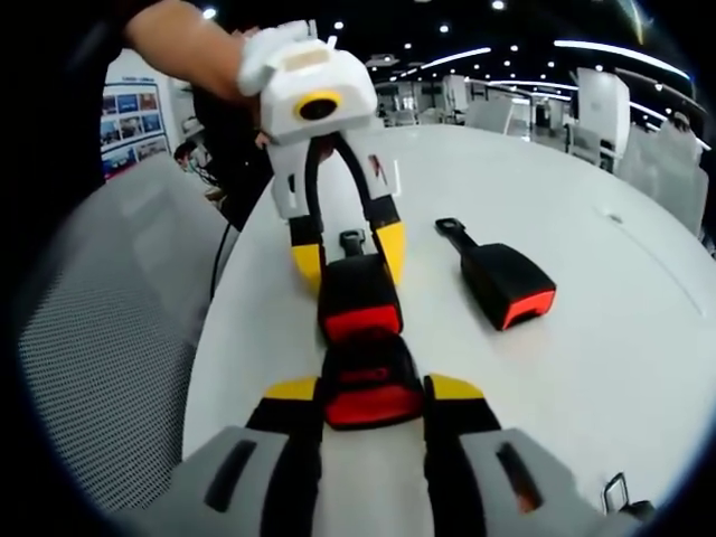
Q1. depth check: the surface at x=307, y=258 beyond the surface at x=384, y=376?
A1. Yep

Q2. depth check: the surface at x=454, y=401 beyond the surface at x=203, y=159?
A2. Nope

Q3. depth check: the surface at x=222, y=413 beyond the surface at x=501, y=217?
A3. Nope

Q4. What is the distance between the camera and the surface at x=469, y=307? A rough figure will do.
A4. 16cm

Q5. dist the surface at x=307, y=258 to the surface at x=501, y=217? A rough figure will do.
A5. 24cm

